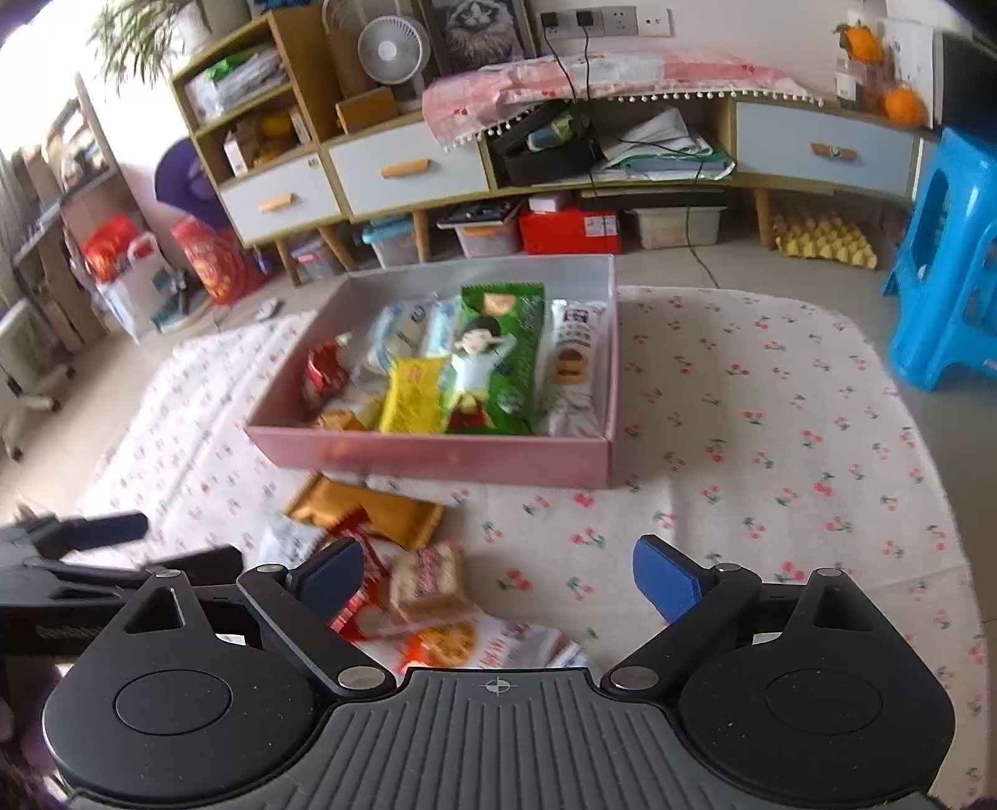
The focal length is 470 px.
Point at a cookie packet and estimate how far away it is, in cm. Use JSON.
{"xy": [490, 375], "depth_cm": 25.7}
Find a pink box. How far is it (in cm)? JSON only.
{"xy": [490, 460], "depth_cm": 26.2}
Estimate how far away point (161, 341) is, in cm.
138.7
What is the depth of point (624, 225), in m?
1.006
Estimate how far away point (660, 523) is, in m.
0.242
